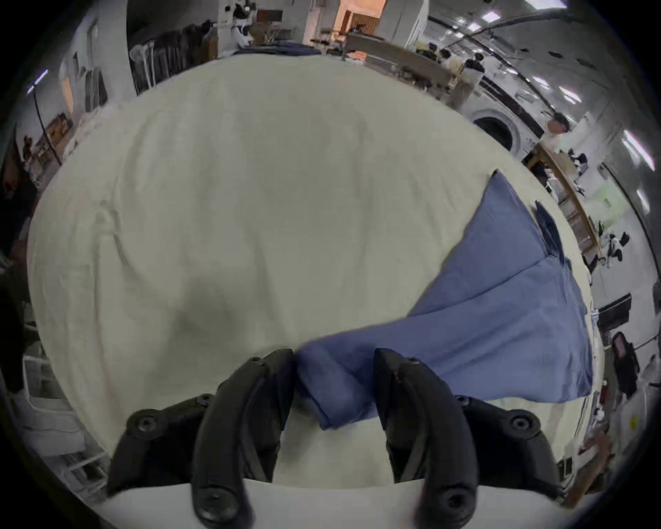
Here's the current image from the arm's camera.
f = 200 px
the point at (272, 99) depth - 0.205 m
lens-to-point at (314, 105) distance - 0.214 m
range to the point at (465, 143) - 0.311 m
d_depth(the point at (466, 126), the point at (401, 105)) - 0.115 m
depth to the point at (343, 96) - 0.253 m
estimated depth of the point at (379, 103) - 0.274 m
